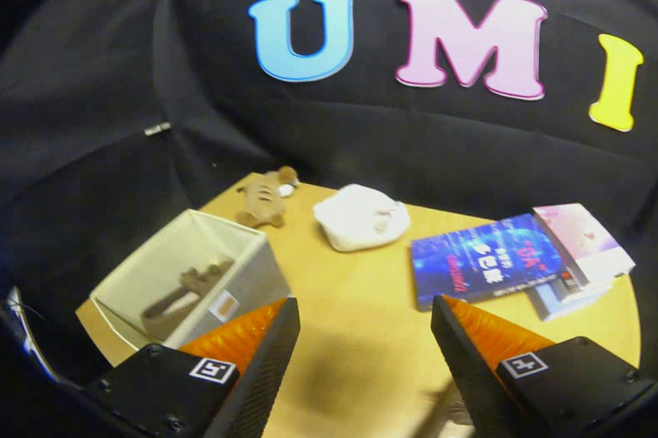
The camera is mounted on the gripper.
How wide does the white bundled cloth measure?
15.2 centimeters.
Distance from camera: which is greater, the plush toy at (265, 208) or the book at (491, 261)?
The plush toy.
